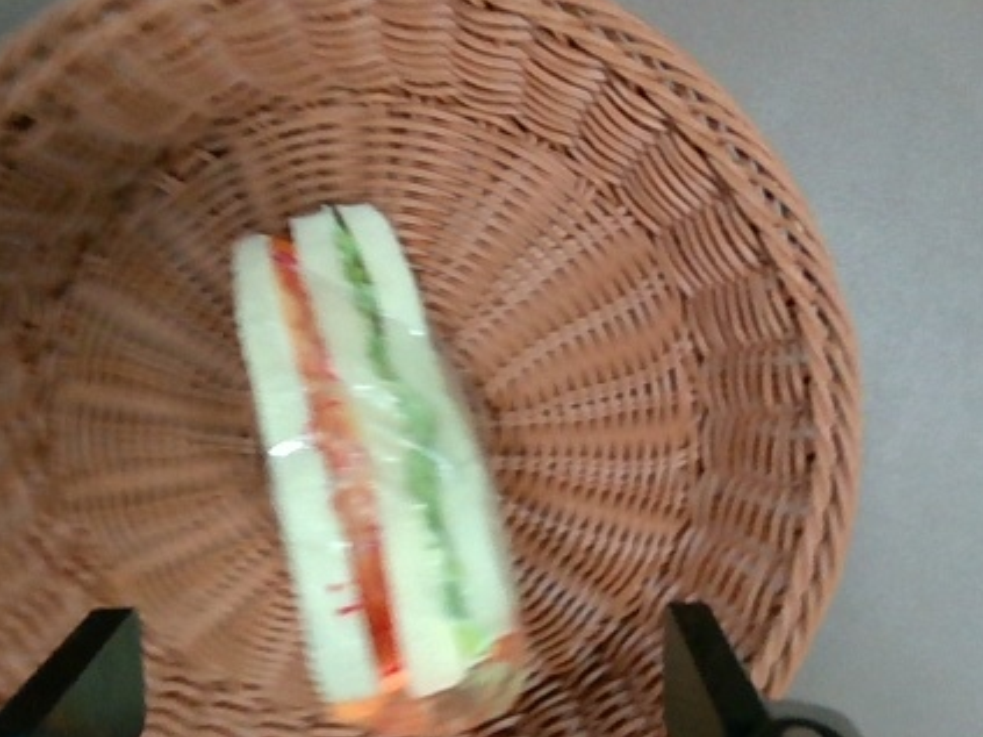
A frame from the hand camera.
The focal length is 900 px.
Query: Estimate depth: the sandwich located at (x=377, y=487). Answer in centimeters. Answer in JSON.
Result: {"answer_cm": 21.2}
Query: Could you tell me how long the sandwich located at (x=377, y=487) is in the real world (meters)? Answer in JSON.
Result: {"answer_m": 0.148}
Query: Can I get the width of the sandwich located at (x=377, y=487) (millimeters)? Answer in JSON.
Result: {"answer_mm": 51}
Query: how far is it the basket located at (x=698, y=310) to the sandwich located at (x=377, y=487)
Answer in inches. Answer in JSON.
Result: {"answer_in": 5.0}
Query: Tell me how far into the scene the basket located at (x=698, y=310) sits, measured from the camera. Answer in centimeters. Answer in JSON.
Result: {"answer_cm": 28.9}
